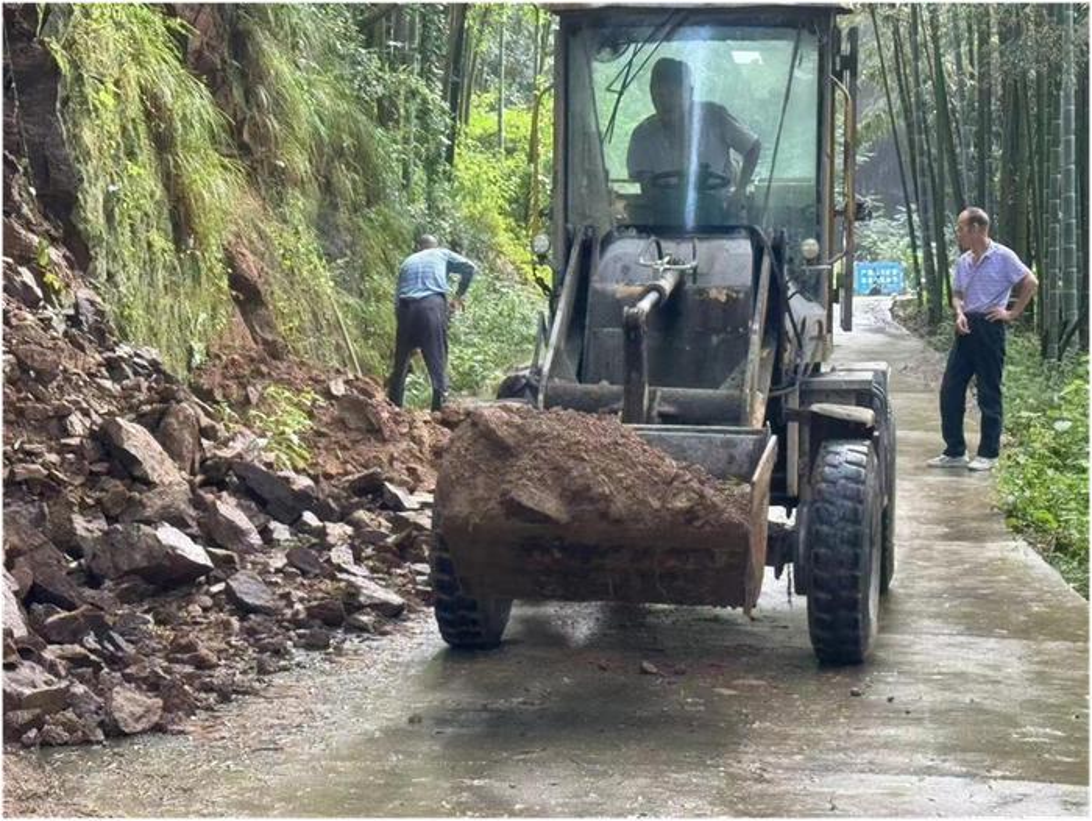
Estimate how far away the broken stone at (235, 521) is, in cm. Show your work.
Edge pixels: (206, 497), (258, 550)
Physical size ≈ 35.1 cm
Apparent size = √((258 − 206)² + (550 − 497)²) = 74 px
Focal length ≈ 1780 px
Depth = focal length × physical size / apparent size = 1780 × 35.1 / 74 = 844.3 cm
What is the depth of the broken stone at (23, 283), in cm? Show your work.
Edge pixels: (2, 273), (44, 299)
Physical size ≈ 25.6 cm
Apparent size = √((44 − 2)² + (299 − 273)²) = 49 px
Depth = focal length × physical size / apparent size = 1780 × 25.6 / 49 = 930.0 cm
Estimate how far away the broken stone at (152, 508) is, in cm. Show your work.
Edge pixels: (120, 514), (195, 520)
Physical size ≈ 34.6 cm
Apparent size = √((195 − 120)² + (520 − 514)²) = 75 px
Depth = focal length × physical size / apparent size = 1780 × 34.6 / 75 = 821.2 cm
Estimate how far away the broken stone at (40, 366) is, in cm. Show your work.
Edge pixels: (13, 352), (61, 371)
Physical size ≈ 25.1 cm
Apparent size = √((61 − 13)² + (371 − 352)²) = 52 px
Depth = focal length × physical size / apparent size = 1780 × 25.1 / 52 = 859.2 cm
